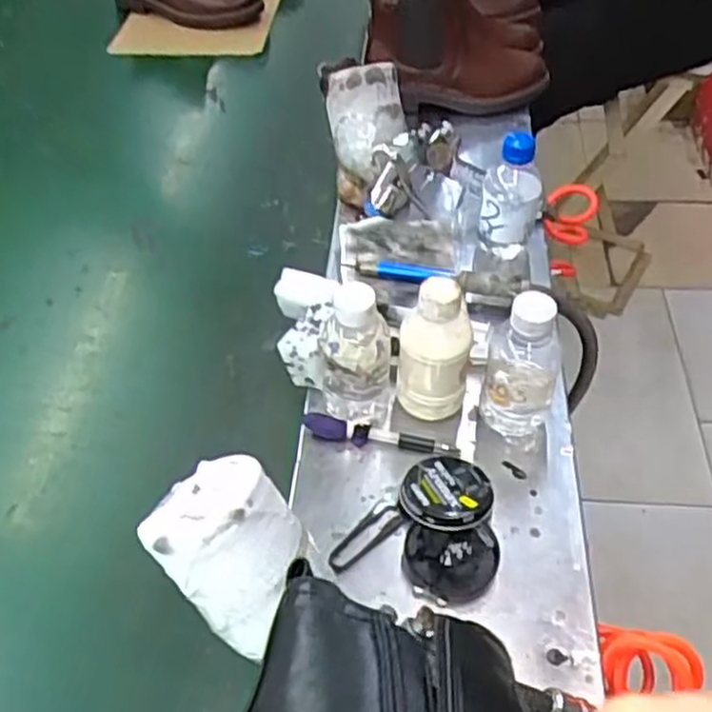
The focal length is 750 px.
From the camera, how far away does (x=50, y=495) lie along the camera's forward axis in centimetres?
66.4

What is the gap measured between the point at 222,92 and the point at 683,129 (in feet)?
5.83

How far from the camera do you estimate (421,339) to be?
1.919 ft

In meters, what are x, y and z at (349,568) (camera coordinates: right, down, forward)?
(-0.005, 0.157, 0.558)

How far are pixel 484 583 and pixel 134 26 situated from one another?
1192mm

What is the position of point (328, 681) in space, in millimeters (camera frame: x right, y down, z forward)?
(-10, 122, 282)

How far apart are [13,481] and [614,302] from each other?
151.9 cm

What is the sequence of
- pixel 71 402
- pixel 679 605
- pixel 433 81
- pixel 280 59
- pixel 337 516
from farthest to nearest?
pixel 679 605, pixel 280 59, pixel 433 81, pixel 71 402, pixel 337 516

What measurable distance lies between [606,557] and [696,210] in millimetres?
1215

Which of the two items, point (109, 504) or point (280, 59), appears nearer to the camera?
point (109, 504)

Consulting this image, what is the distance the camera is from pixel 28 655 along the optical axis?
1.863ft

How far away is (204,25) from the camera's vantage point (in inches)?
51.25

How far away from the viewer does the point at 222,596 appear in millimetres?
444

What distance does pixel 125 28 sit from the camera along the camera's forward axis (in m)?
1.34

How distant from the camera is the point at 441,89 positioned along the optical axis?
3.237 feet

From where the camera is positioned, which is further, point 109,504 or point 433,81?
point 433,81

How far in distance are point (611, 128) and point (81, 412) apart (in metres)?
1.30

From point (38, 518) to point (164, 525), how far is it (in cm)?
26.2

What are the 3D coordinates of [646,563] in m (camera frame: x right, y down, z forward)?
(0.546, 0.389, 1.416)

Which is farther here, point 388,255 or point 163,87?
point 163,87

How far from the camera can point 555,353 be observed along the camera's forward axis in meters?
0.64

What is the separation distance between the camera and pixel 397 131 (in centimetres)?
81.4

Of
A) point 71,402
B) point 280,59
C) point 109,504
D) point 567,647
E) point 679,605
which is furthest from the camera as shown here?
point 679,605
